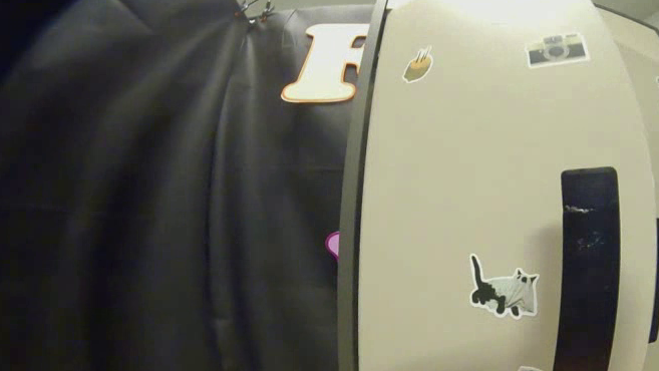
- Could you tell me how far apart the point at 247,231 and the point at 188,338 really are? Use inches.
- 11.3 in
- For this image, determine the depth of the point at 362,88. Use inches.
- 14.0 in
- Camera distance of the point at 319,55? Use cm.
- 77.2 cm
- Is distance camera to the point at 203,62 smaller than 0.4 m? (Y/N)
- N
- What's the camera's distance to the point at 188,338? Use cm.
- 53.0 cm
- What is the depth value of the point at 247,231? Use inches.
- 27.2 in
